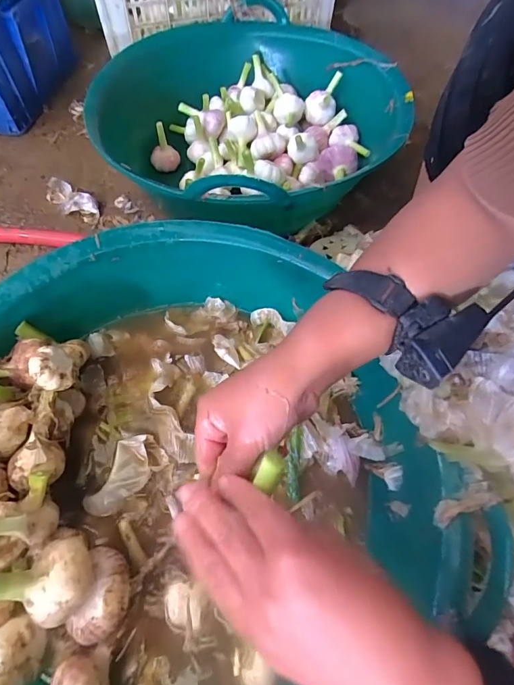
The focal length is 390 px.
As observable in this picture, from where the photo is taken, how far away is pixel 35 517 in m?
0.38

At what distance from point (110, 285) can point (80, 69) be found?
89.2 cm

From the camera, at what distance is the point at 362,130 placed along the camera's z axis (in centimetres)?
73.3

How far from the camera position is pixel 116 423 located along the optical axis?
1.603ft

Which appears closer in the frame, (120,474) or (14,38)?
(120,474)

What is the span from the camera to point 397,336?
30.3cm

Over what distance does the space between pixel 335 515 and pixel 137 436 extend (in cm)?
23.7

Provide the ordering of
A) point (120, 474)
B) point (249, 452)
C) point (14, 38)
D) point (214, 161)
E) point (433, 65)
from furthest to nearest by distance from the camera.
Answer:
point (433, 65)
point (14, 38)
point (214, 161)
point (120, 474)
point (249, 452)

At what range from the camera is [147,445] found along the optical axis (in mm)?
472

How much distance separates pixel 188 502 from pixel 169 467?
0.21 metres

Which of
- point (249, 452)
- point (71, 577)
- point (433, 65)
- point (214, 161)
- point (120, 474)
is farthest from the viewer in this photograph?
point (433, 65)

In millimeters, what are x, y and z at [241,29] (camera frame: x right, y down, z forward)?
(-33, -676, 777)

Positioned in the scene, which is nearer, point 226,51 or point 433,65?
point 226,51

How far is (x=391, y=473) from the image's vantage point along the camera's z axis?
437mm

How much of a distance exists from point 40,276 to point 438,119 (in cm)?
50.3

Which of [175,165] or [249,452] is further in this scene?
[175,165]

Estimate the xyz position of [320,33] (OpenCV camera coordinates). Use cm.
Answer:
(12.7, -62.6, 74.2)

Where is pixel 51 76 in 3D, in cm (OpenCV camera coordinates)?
(-53.2, -68.9, 91.1)

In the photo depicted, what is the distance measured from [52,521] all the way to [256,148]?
2.221 ft

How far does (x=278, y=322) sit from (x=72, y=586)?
1.182ft

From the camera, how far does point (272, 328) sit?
1.842ft

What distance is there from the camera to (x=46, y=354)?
418 mm

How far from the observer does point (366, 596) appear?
21.2cm
